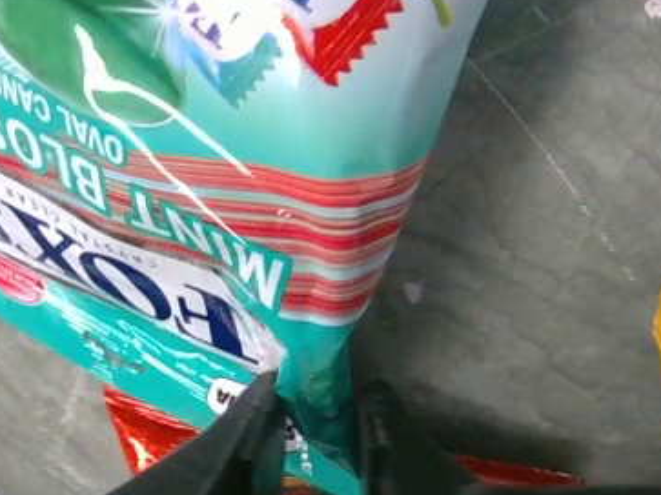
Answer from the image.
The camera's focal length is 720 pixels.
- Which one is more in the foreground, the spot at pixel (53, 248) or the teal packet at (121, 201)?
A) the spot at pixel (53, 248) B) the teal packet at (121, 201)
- B)
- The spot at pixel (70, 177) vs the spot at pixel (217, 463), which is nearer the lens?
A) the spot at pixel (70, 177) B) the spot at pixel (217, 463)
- B)
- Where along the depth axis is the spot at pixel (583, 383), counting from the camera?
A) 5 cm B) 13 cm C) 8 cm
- B)
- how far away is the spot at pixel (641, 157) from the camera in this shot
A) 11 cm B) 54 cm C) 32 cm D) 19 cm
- A)
